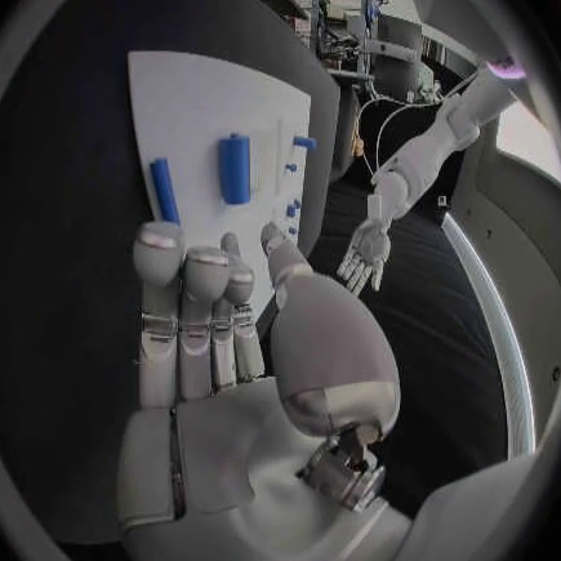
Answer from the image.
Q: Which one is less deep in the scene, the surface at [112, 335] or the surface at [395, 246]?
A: The surface at [112, 335]
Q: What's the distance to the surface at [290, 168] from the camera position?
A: 28.5 cm
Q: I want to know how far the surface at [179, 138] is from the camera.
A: 11.3 cm
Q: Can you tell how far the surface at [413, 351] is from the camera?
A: 86.2 cm
